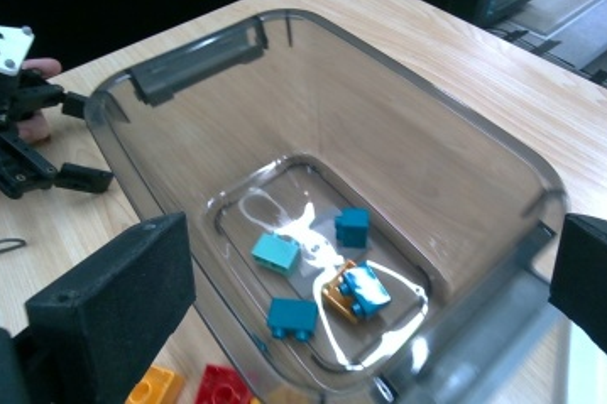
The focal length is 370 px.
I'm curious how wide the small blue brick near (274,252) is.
22 millimetres
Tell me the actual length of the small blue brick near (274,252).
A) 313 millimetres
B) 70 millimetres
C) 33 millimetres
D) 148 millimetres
C
